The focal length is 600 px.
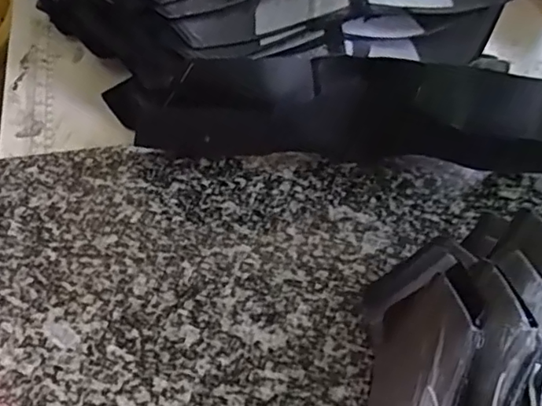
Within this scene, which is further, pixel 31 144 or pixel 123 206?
pixel 31 144

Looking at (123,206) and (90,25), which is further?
(90,25)

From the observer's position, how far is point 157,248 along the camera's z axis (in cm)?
38.5

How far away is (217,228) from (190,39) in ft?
0.527

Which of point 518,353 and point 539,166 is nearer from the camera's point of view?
point 518,353

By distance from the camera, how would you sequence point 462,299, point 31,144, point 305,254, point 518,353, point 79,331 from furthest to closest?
1. point 31,144
2. point 305,254
3. point 79,331
4. point 462,299
5. point 518,353

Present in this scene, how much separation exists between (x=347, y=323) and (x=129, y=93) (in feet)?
0.845

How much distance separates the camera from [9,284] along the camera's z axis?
360 millimetres

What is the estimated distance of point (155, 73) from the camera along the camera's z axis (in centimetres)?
46.9

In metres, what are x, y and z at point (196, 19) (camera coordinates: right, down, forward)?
(-0.058, -0.143, 0.459)

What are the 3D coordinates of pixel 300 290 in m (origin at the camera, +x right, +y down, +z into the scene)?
(0.018, 0.054, 0.371)

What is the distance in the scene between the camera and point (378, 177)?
435 millimetres

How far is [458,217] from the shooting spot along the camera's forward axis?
1.358 ft

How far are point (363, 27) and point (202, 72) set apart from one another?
0.131 m

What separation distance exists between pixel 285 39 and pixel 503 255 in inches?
9.35

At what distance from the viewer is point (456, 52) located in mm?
499

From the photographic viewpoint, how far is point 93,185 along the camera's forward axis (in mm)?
417

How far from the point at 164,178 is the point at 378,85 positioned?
0.544ft

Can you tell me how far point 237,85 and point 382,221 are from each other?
135mm

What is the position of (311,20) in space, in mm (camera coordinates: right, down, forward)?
(30, -138, 446)

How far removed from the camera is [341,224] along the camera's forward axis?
0.406 m

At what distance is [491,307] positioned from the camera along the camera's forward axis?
28.1 cm

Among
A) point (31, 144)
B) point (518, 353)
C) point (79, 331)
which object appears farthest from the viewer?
point (31, 144)
